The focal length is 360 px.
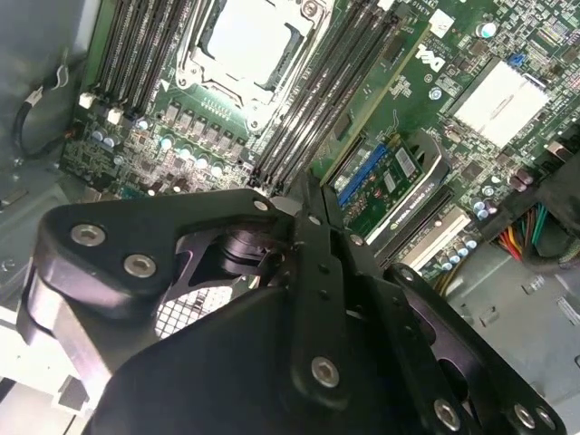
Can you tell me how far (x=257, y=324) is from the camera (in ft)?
0.255

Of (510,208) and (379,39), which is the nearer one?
(379,39)

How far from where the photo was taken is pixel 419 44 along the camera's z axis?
0.223 m

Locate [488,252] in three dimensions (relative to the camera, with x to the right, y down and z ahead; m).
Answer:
(0.160, 0.030, 0.286)

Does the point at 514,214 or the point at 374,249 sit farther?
the point at 514,214

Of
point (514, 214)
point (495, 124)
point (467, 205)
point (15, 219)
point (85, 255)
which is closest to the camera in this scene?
point (85, 255)

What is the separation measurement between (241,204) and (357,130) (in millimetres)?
158

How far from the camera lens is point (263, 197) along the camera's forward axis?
131 mm

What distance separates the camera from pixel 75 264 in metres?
0.067

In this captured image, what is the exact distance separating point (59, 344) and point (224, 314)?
38 millimetres

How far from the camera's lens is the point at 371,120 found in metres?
0.250

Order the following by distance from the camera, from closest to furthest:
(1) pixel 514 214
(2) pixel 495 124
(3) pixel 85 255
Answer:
(3) pixel 85 255, (2) pixel 495 124, (1) pixel 514 214

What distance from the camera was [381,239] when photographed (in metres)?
0.218

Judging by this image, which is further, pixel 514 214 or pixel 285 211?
pixel 514 214

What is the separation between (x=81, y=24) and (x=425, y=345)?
0.264 meters

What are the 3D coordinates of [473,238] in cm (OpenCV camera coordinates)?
(15.0, 1.9, 28.9)

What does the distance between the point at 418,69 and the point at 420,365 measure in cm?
20.6

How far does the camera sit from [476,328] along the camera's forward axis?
26.3 centimetres

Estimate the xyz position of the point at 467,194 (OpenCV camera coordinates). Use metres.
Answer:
(0.137, -0.016, 0.273)

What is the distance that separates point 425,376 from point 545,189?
22.0 centimetres

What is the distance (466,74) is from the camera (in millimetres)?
230

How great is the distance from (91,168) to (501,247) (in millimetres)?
322

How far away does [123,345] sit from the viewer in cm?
6.8
